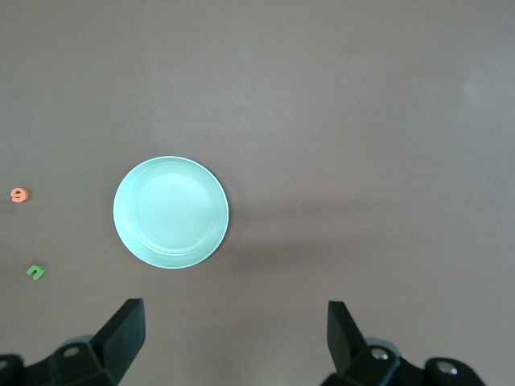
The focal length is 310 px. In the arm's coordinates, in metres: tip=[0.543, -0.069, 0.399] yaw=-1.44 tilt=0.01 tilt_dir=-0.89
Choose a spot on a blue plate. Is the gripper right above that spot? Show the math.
Blue plate: pixel (170, 208)
Spot straight below the gripper: (248, 203)
Error right in the image ≈ -0.139 m
Error up in the image ≈ -0.007 m
Image right, in the arm's axes = (cos(yaw), sin(yaw)) = (cos(-1.44), sin(-1.44)) = (0.130, -0.991)
Image up, in the arm's axes = (-sin(yaw), cos(yaw)) = (0.991, 0.130)
Move = error right × image right + error up × image up = -0.139 × (0.130, -0.991) + (-0.007) × (0.991, 0.130) = (-0.025, 0.137) m
Target = tip + move = (0.543, -0.069) + (-0.025, 0.137) = (0.518, 0.068) m
Length of the move = √((-0.025)² + 0.137²) = 0.139 m
Lined up (within 0.02 m)? 0.139 ≥ 0.02, so no
